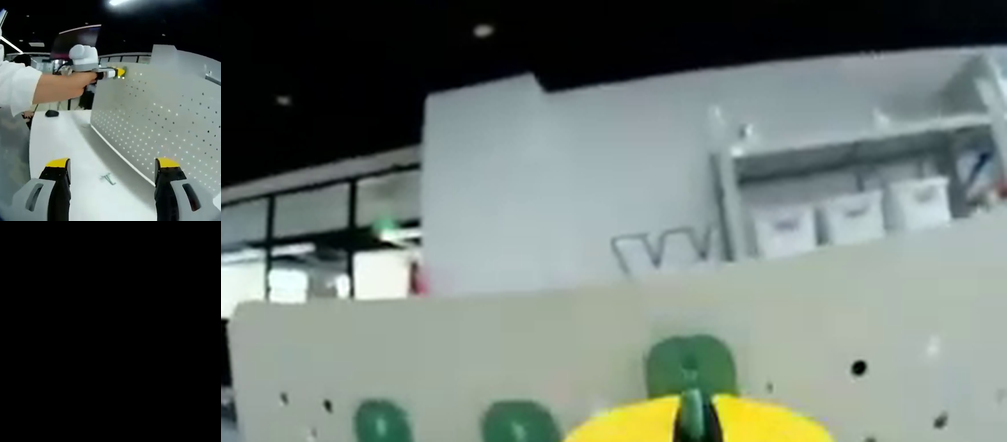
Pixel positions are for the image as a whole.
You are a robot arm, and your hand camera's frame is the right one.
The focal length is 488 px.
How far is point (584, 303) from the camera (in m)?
0.136
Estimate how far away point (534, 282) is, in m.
2.436
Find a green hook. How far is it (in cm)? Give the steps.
Position in the image: (692, 374)
Edge pixels: (645, 366), (735, 366)
Apparent span = 735 - 645 = 90 px
Actual span ≈ 2.4 cm
Depth = focal length * actual span / apparent span = 488 * 2.4 / 90 = 13.0 cm
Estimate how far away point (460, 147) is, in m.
2.632
